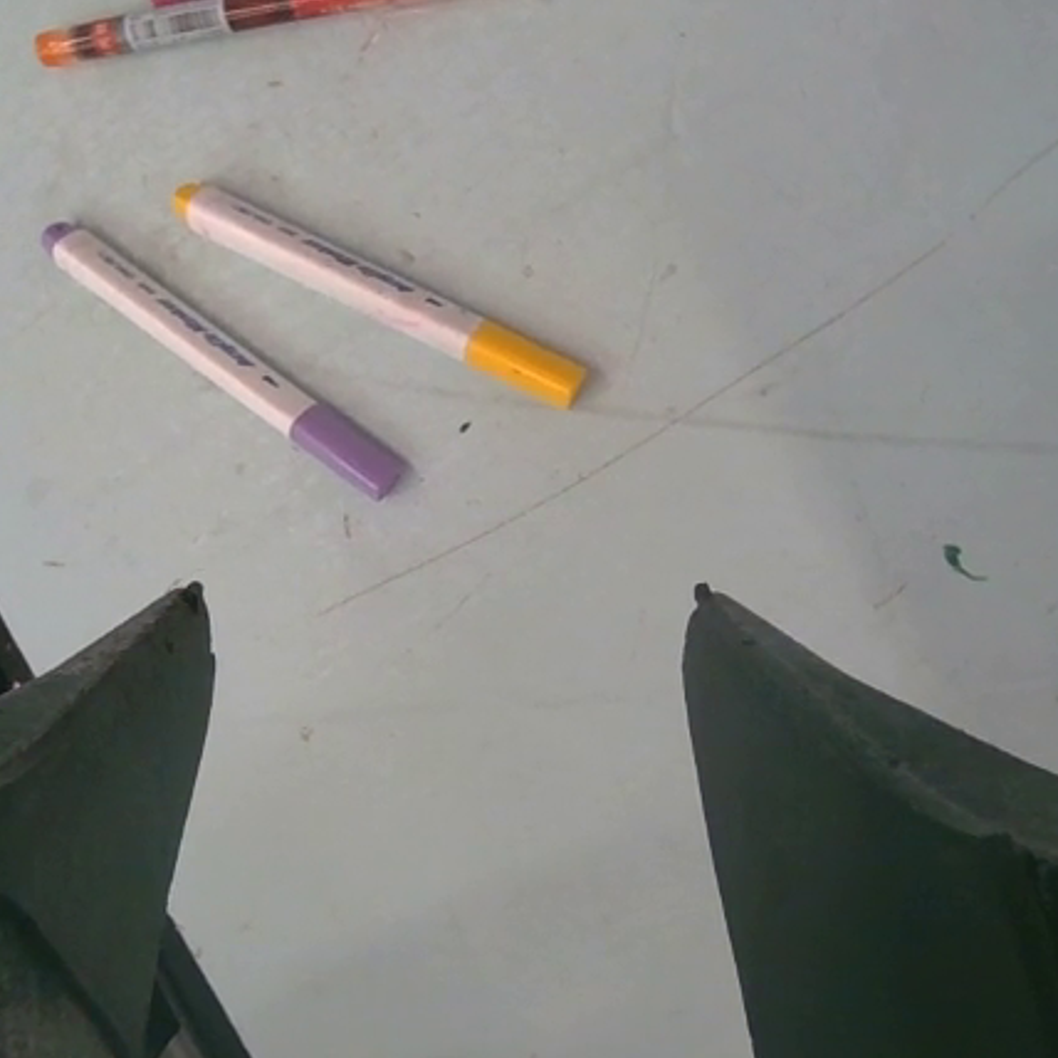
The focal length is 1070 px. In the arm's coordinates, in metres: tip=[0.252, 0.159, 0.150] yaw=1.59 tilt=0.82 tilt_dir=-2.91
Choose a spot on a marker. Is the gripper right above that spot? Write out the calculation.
Marker: at (166, 317)
Going straight down, the gripper lands at: (564, 505)
Gap right in the image ≈ -0.110 m
Gap up in the image ≈ 0.050 m
Image right, in the arm's axes = (cos(yaw), sin(yaw)) = (cos(1.59), sin(1.59)) = (-0.019, 1.000)
Image up, in the arm's axes = (-sin(yaw), cos(yaw)) = (-1.000, -0.019)
Move = gap right * image right + gap up * image up = -0.110 * (-0.019, 1.000) + 0.050 * (-1.000, -0.019) = (-0.048, -0.111) m
New position = tip + move = (0.252, 0.159) + (-0.048, -0.111) = (0.204, 0.048) m
Distance to move = sqrt((-0.048)^2 + (-0.111)^2) = 0.121 m
Lined up (within 0.02 m)? 0.121 >= 0.02, so no
